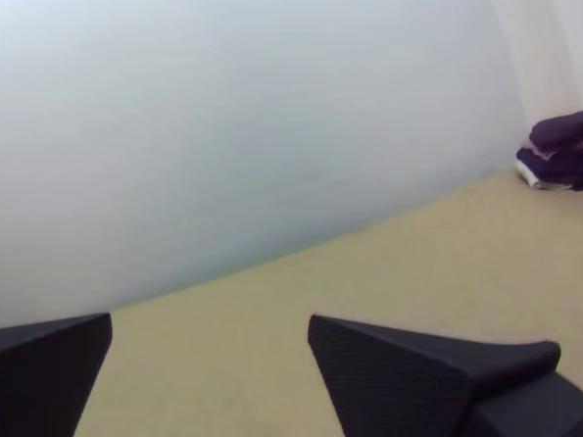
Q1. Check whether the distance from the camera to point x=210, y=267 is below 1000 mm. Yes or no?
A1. yes

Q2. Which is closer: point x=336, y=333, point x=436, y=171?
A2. point x=336, y=333

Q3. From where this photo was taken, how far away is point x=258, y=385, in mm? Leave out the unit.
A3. 262

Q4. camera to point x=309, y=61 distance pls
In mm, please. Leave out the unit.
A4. 614

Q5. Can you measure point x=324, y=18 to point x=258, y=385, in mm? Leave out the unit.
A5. 669

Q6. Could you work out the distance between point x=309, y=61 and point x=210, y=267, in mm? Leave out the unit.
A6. 437

